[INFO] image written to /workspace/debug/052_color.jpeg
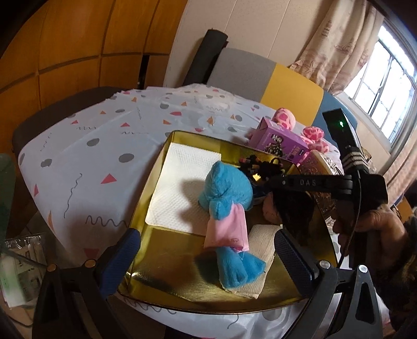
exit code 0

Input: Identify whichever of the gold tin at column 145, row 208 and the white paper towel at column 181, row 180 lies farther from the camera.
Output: I think the white paper towel.
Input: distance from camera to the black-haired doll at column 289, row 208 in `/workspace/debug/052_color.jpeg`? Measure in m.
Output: Roughly 0.218 meters from the viewpoint.
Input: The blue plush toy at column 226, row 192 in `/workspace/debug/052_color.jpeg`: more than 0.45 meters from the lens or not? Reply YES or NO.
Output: NO
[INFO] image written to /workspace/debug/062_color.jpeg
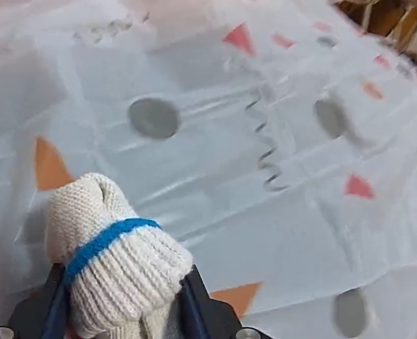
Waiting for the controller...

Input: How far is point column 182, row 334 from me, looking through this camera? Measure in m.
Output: About 0.096 meters from the camera.
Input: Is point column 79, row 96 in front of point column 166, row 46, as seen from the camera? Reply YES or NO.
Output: YES
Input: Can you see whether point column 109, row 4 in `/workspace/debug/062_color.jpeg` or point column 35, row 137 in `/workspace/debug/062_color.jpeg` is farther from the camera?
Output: Point column 109, row 4 in `/workspace/debug/062_color.jpeg` is the farther one.
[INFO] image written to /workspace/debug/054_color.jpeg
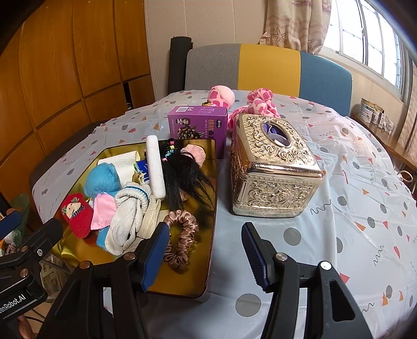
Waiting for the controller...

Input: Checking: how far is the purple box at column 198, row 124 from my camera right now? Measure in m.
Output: 0.303 meters from the camera.
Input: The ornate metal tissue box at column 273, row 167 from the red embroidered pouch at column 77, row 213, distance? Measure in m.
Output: Roughly 0.309 meters.
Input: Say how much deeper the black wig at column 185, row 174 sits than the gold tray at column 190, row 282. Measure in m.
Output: About 0.048 meters.
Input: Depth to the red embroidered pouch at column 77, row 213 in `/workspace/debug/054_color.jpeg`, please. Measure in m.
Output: Roughly 0.206 meters from the viewpoint.
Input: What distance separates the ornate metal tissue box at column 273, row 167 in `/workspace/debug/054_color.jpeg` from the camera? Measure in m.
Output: Maybe 0.172 meters.
